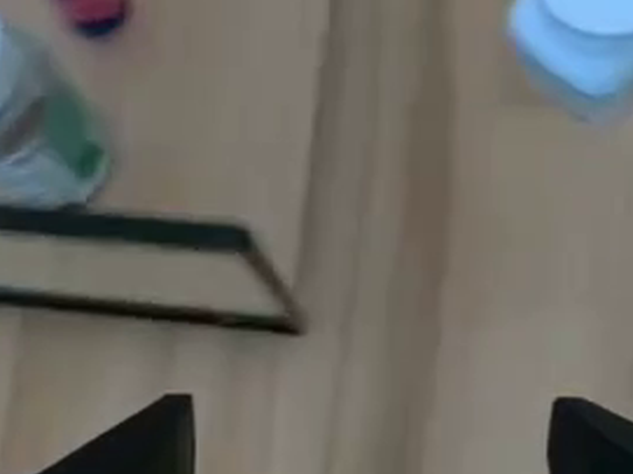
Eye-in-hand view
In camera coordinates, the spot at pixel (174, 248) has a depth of 24.2 centimetres.
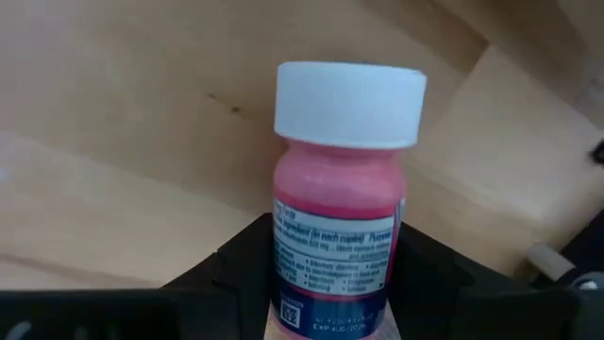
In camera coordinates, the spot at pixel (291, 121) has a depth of 7.1 centimetres.
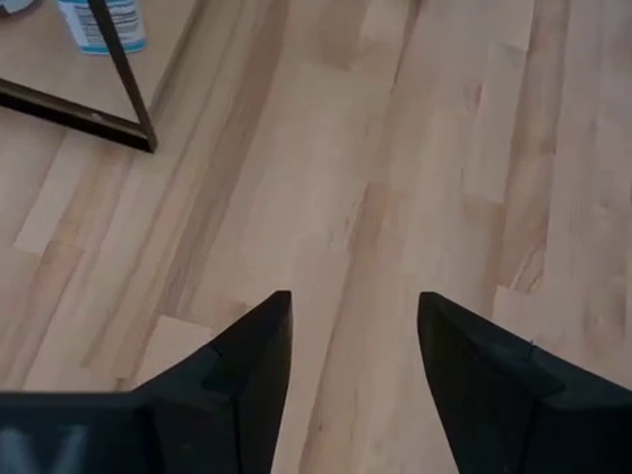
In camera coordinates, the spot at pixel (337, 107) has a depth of 40.4 centimetres.
